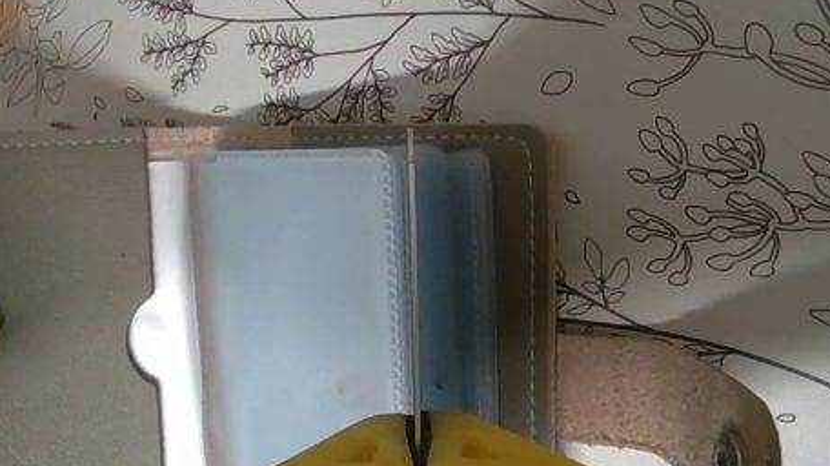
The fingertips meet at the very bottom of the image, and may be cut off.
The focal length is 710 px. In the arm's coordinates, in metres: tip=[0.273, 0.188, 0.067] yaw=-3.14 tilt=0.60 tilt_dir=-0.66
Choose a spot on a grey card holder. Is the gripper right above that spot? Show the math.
Grey card holder: at (42, 463)
Spot straight below the gripper: (533, 347)
Error right in the image ≈ -0.114 m
Error up in the image ≈ -0.037 m
Image right, in the arm's axes = (cos(yaw), sin(yaw)) = (cos(-3.14), sin(-3.14)) = (-1.000, -0.002)
Image up, in the arm's axes = (-sin(yaw), cos(yaw)) = (0.002, -1.000)
Move = error right · image right + error up · image up = -0.114 · (-1.000, -0.002) + (-0.037) · (0.002, -1.000) = (0.114, 0.037) m
Goal = tip + move = (0.273, 0.188) + (0.114, 0.037) = (0.387, 0.225) m
Distance to move = √(0.114² + 0.037²) = 0.120 m
Lined up (within 0.02 m)? 0.120 ≥ 0.02, so no
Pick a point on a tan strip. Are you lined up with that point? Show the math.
Tan strip: at (641, 394)
Spot straight below the gripper: (533, 347)
Error right in the image ≈ 0.018 m
Error up in the image ≈ -0.008 m
Image right, in the arm's axes = (cos(yaw), sin(yaw)) = (cos(-3.14), sin(-3.14)) = (-1.000, -0.002)
Image up, in the arm's axes = (-sin(yaw), cos(yaw)) = (0.002, -1.000)
Move = error right · image right + error up · image up = 0.018 · (-1.000, -0.002) + (-0.008) · (0.002, -1.000) = (-0.018, 0.008) m
Goal = tip + move = (0.273, 0.188) + (-0.018, 0.008) = (0.255, 0.196) m
Distance to move = √((-0.018)² + 0.008²) = 0.01970 m
Lined up (within 0.02 m)? 0.01970 < 0.02, so yes
